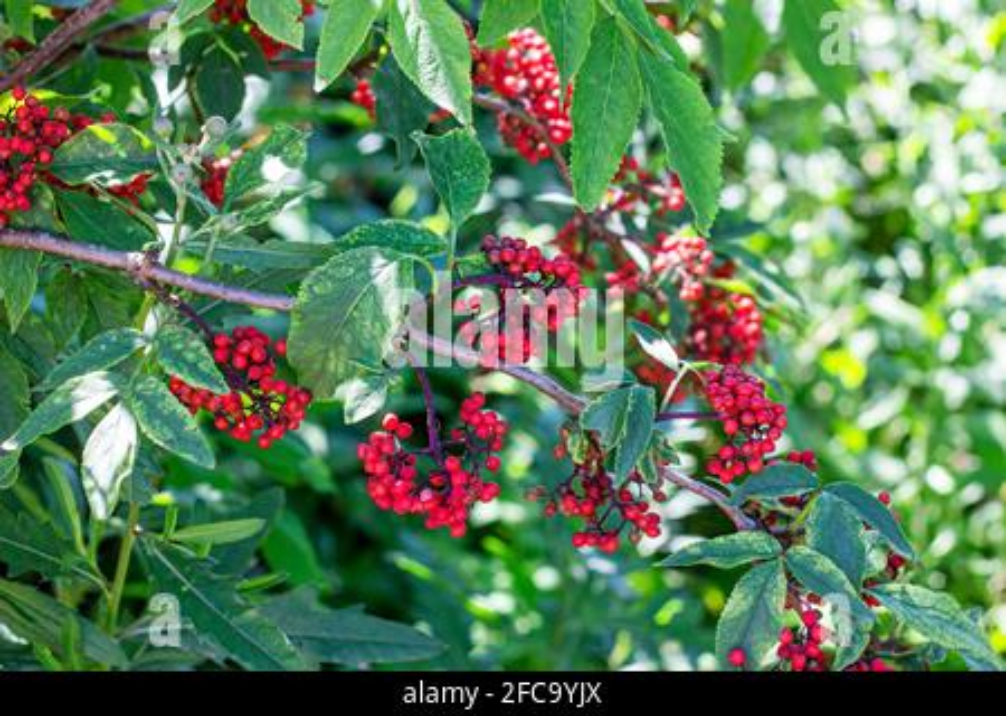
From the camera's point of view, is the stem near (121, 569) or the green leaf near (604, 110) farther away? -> the stem
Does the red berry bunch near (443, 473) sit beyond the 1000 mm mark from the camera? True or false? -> false
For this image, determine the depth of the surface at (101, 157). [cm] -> 79.9 cm
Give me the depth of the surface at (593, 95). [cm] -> 77.3 cm
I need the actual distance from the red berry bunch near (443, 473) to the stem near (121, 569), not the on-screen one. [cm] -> 17.9 cm
